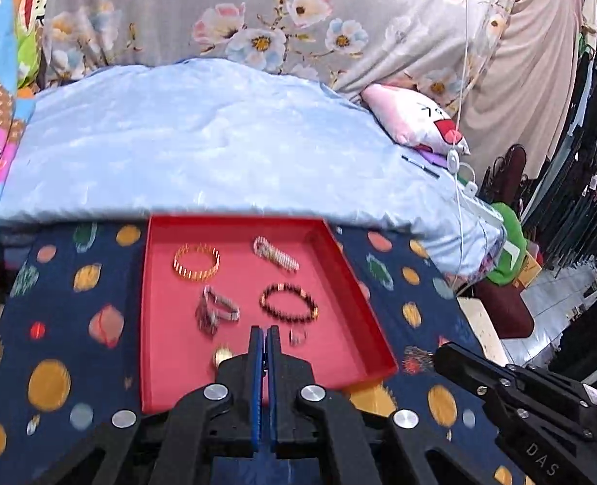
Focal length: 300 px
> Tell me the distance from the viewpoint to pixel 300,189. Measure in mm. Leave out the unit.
504
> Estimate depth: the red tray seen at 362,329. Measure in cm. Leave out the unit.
33
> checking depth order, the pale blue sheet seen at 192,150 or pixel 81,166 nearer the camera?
pixel 81,166
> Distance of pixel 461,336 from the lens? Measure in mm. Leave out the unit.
406
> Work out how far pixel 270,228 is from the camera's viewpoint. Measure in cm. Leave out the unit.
41
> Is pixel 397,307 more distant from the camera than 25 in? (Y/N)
N
